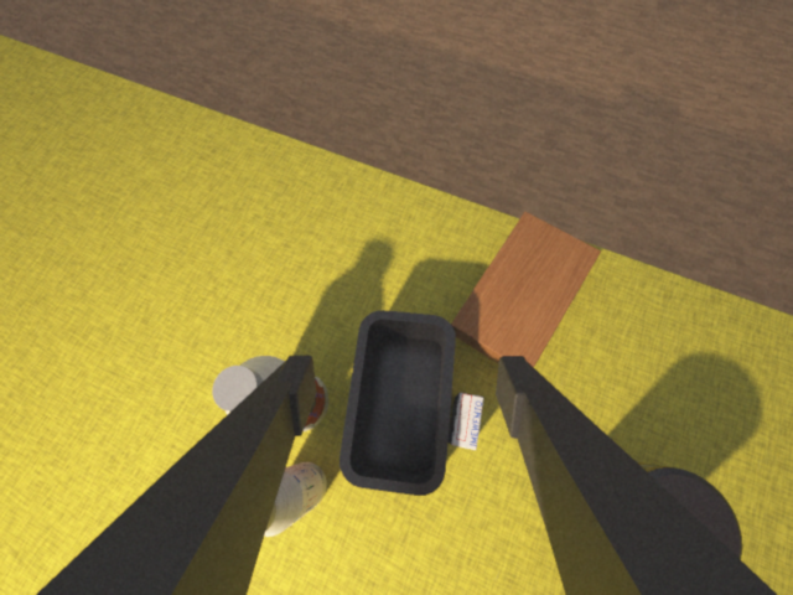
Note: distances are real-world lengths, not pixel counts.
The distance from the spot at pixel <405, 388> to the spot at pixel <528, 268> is 17.2 cm.
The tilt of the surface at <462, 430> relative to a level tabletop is 0 deg.
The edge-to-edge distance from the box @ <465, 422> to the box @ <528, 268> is 4.5 cm.
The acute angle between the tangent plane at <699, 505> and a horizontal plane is 0 deg.
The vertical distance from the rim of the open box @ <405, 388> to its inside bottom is 6.7 cm.
